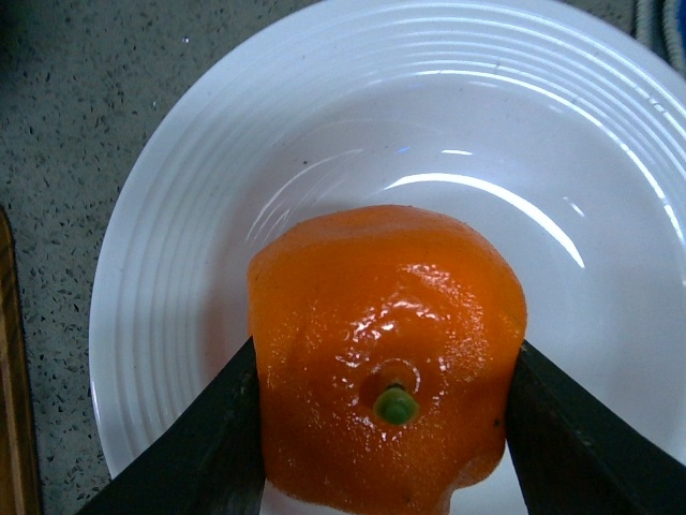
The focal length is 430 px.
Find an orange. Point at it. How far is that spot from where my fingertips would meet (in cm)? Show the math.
Where the fingertips would meet: at (385, 341), depth ≈ 10.2 cm
Orange: at (375, 300), depth ≈ 7.8 cm
Ahead = object depth - fingertip depth = 7.8 - 10.2 = -2.4 cm
Right of the fingertips ≈ -0.4 cm
Down from the fingertips ≈ -1.2 cm
Straight-line distance = √(ahead² + right² + down²) = √((-2.4)² + (-0.4)² + (-1.2)²) = 2.7 cm
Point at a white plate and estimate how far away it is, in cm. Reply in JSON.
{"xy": [518, 118], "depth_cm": 15.0}
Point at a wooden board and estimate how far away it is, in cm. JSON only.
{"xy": [19, 490], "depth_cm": 14.2}
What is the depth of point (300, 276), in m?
0.082
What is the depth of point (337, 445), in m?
0.078
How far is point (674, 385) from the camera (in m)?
0.144
